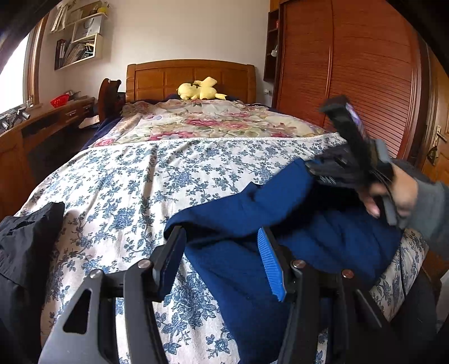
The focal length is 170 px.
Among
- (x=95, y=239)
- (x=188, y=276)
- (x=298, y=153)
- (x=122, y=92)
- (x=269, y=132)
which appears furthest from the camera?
(x=122, y=92)

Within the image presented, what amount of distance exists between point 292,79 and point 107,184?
1676mm

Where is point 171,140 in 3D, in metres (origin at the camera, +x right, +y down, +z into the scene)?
(-0.204, -0.182, 0.652)

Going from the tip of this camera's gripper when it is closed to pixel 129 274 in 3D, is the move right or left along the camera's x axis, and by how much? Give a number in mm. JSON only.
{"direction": "left", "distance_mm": 43}

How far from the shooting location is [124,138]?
694mm

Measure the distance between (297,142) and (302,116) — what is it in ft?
2.62

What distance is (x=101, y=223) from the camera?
0.861 feet

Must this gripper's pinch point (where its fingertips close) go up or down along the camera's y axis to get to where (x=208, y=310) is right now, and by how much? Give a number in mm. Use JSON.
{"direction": "down", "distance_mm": 108}

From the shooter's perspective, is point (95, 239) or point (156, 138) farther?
point (156, 138)

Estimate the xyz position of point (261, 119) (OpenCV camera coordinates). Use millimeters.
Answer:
(268, -480, 1145)

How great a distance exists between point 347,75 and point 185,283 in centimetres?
135.8

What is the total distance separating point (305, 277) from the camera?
6.3 centimetres

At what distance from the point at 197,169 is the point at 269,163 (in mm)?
234

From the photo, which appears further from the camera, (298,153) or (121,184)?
(298,153)

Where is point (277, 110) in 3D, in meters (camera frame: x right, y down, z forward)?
(0.580, -0.806, 1.637)

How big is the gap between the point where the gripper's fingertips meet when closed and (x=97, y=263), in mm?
216

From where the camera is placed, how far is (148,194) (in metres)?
0.35

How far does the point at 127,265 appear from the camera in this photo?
0.20 metres

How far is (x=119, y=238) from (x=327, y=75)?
1.48 metres

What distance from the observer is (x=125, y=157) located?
19.89 inches

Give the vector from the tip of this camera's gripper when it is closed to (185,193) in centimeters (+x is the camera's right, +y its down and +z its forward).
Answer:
(-8.1, -1.9, 23.9)

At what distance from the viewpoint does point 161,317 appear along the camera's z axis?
5.53 inches

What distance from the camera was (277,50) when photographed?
130.6cm

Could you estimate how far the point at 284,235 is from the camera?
219mm

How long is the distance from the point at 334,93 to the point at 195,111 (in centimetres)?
111.4

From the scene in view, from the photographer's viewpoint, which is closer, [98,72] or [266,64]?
[98,72]

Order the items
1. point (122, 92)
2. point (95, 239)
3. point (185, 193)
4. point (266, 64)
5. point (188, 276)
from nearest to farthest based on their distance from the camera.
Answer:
1. point (188, 276)
2. point (95, 239)
3. point (185, 193)
4. point (122, 92)
5. point (266, 64)
